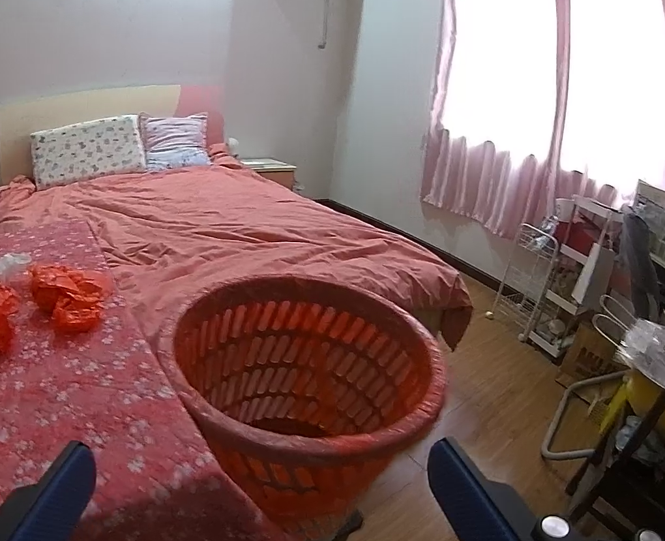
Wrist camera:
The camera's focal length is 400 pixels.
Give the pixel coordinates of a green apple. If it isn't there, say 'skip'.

skip

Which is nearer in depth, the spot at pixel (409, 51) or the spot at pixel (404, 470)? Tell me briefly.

Going with the spot at pixel (404, 470).

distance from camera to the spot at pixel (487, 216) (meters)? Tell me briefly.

Close to 2.42 m.

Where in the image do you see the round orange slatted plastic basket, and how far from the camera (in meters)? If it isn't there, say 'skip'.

(306, 365), 0.52 m

